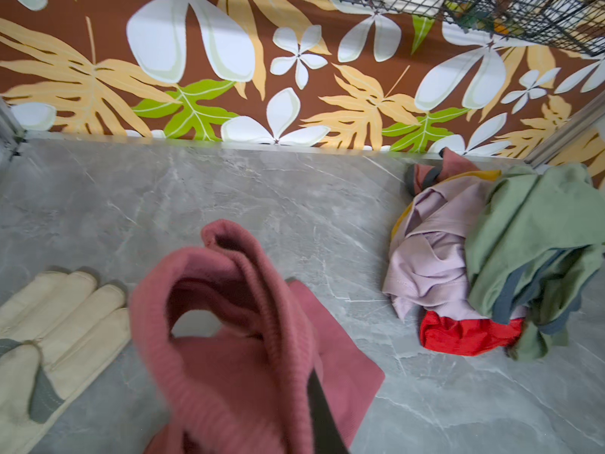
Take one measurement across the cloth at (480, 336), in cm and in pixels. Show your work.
Physical span ≈ 14.2 cm
Edge pixels: (419, 331), (517, 339)
Span in pixels = sqrt((517 - 419)^2 + (339 - 331)^2) = 98 px
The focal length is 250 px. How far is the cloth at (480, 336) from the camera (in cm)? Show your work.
Distance = focal length * physical span / span in pixels = 250 * 14.2 / 98 = 36.2 cm
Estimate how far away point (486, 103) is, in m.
0.55
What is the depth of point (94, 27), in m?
0.35
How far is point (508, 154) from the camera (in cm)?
69.9
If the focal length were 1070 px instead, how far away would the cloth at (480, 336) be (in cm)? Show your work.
Distance = focal length * physical span / span in pixels = 1070 * 14.2 / 98 = 155.0 cm
